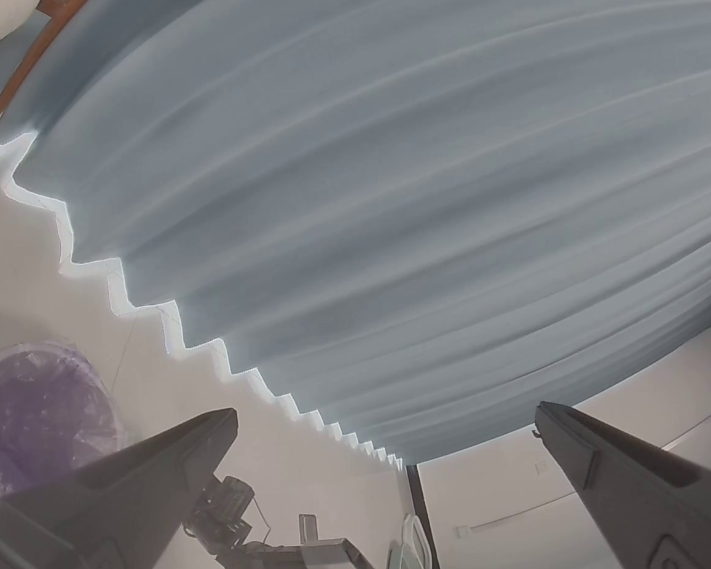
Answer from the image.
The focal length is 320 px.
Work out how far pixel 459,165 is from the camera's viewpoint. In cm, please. Its depth is about 52.4 cm.
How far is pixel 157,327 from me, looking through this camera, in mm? It's 801 mm away.
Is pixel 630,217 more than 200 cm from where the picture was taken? No
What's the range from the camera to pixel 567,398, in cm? Maybe 186.5 cm.
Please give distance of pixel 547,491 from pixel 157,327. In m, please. Estimated: 2.618 m.
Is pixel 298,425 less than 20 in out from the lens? No
